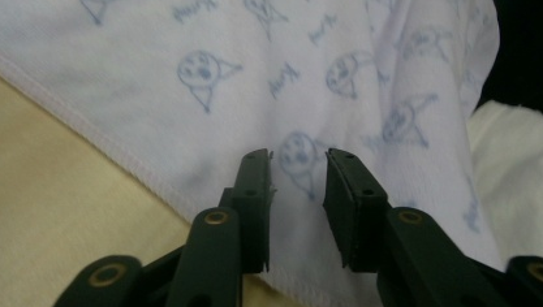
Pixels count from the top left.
The spot at pixel <483, 256> closer than 300 mm to the lens? Reply YES or NO.
Answer:
YES
What's the distance between the cloth at <255, 63> and the spot at pixel <244, 109>?
Answer:
About 32 mm
What depth does the camera see the cloth at <255, 63> at?
Answer:
About 145 mm
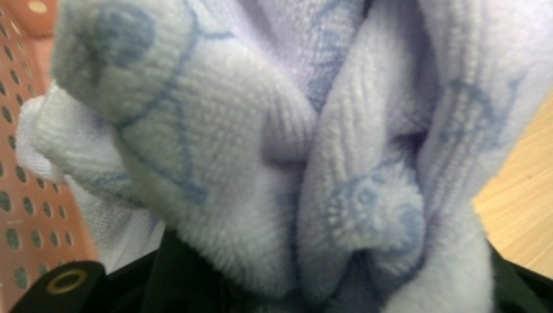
The spot at pixel <262, 247> closer than 100 mm to the lens? Reply YES or NO.
Answer:
YES
What's the distance between the basket wall at <18, 196> and the spot at pixel <429, 18>?
Answer:
About 162 mm
What depth does the camera see the basket wall at <18, 196> at?
Answer:
About 122 mm
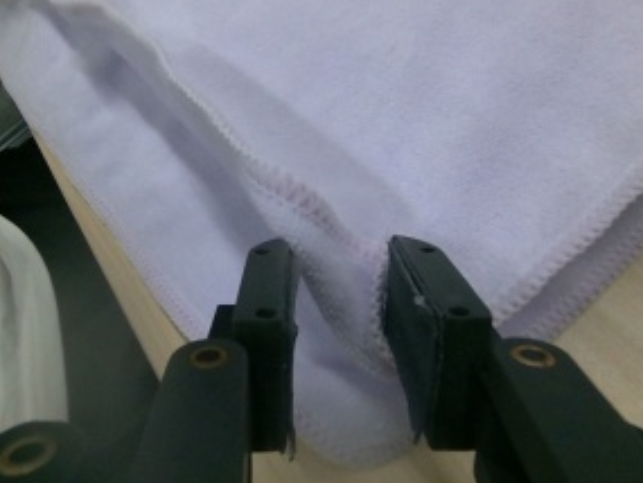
The towel at <497, 89> closer than 100 mm to the lens? Reply YES or NO.
Answer:
NO
What's the distance between the towel at <497, 89> and the spot at pixel <21, 174>?
Answer:
About 329 mm
What depth does the camera see the spot at pixel <382, 129> at?
Answer:
About 164 mm
